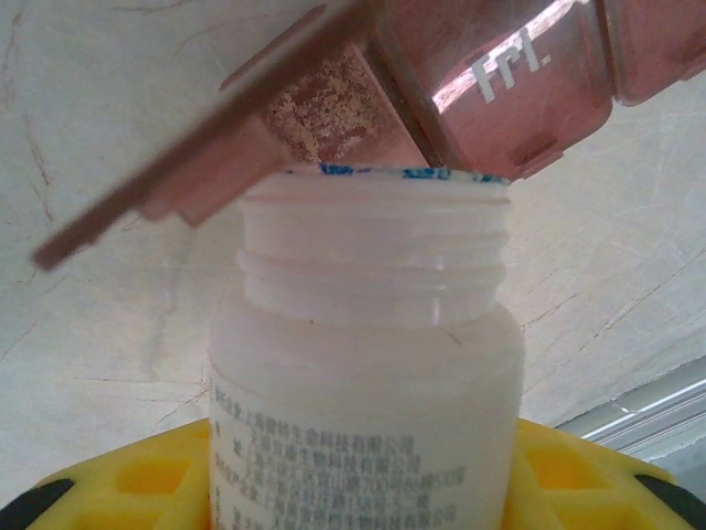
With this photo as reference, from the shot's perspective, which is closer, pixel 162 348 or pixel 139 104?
pixel 139 104

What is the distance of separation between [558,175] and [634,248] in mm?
47

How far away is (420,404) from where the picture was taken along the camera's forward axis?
0.053m

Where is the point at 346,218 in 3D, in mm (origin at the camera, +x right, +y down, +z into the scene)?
(0, -6, 55)

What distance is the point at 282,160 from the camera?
0.086 metres

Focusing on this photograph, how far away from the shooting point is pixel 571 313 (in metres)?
0.147

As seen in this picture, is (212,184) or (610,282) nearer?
(212,184)

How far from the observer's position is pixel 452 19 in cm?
7.3

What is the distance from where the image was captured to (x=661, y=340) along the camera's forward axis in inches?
6.79

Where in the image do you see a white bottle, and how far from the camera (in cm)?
[365, 364], 5.4 cm

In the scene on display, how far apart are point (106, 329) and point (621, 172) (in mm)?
138

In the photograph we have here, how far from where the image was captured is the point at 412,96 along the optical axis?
83mm

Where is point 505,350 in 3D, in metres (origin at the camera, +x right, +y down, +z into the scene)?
(0.022, 0.012, 0.060)

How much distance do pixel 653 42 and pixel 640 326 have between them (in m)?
0.115

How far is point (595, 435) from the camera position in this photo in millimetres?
215

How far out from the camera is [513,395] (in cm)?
6.2

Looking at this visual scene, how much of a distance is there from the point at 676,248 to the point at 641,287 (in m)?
0.017

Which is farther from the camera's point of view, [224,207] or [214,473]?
[224,207]
